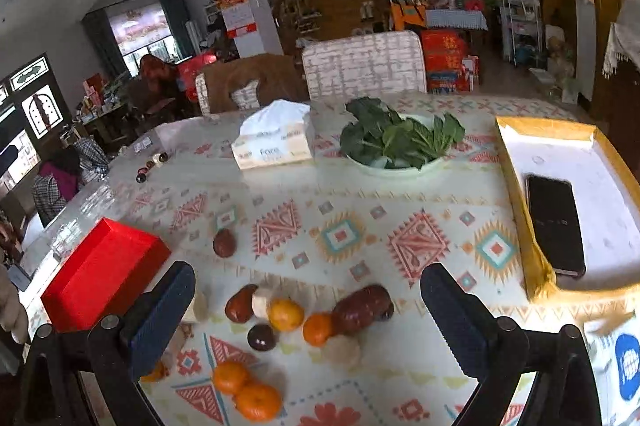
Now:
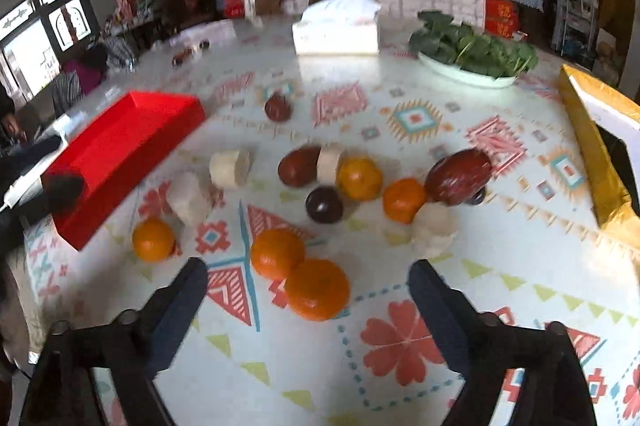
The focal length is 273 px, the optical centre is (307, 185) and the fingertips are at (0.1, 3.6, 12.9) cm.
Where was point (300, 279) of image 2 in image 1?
[243, 398]
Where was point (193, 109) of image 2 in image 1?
[156, 248]
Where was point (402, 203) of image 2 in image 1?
[315, 336]
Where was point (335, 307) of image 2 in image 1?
[274, 412]
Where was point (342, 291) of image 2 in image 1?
[275, 403]
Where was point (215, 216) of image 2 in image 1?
[188, 346]
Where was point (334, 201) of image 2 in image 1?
[267, 336]
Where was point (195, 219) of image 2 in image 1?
[174, 349]
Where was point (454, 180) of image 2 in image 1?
[352, 316]
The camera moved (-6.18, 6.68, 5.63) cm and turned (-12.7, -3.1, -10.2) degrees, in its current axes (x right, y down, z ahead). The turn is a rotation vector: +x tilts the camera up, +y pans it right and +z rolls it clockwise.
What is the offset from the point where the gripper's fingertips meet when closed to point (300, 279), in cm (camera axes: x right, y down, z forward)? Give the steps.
Same point in image 1: (243, 398)
Lens distortion: too large to triangulate
Depth by eye ≈ 14.0 cm
Right of the camera ≈ -0.4 cm
Down from the camera ≈ 5.1 cm
From the fingertips = (right, down, depth) - fingertips = (-0.4, 5.1, 14.0) - (0.1, 3.6, 12.9) = (-0.5, 1.5, 1.1) cm
Between the fingers? maybe
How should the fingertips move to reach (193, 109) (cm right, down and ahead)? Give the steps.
Same point in image 1: (156, 248)
Lens distortion: too large to triangulate
Depth by eye ≈ 30.5 cm
Right of the camera ≈ -14.0 cm
Down from the camera ≈ -9.2 cm
From the fingertips = (right, down, depth) - fingertips = (-14.0, -9.2, 30.5) - (0.1, 3.6, 12.9) = (-14.1, -12.8, 17.6) cm
Between the fingers? no
